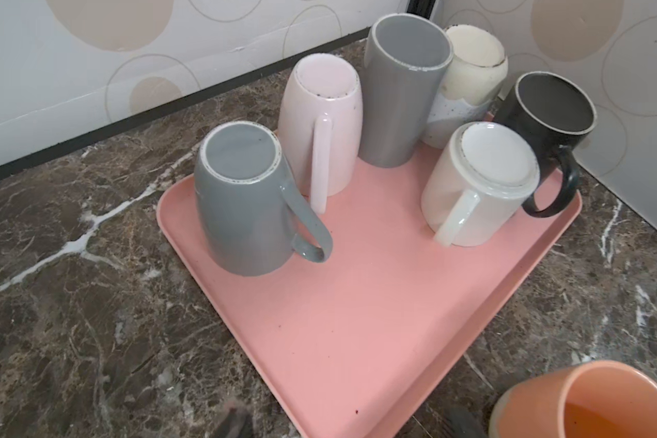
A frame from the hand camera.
- What's the range from the camera to the tall grey cup at (396, 92)?
- 30.6 centimeters
- Estimate the camera's range to the pink tray at (365, 322).
- 29.4 centimeters
- What's the length of the vector from the grey mug at (241, 200) to the pink tray at (365, 322)?
- 14.1 centimeters
- Tell me how far into the scene the cream speckled cup at (473, 71) sits, measured from the camera.
- 33.4 centimeters
- Checking: how far is the cream speckled cup at (473, 71) from the tall grey cup at (396, 92)?
- 8.8 centimeters
- What depth does the camera see the grey mug at (241, 200) at?
- 22.7 centimeters
